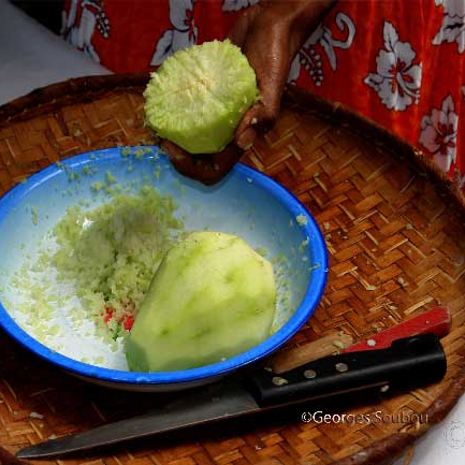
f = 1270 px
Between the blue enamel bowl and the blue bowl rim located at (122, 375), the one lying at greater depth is the blue enamel bowl.
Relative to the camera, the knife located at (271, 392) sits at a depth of 90.0 centimetres.
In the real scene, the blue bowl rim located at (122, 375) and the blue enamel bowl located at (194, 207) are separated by 25.5 centimetres, point to point.
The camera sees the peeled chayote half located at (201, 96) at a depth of 100.6 centimetres.
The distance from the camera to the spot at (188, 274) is 95.2 centimetres.
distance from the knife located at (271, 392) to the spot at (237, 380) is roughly 3.3 centimetres
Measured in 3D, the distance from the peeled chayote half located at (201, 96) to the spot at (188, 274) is 14.9 centimetres.
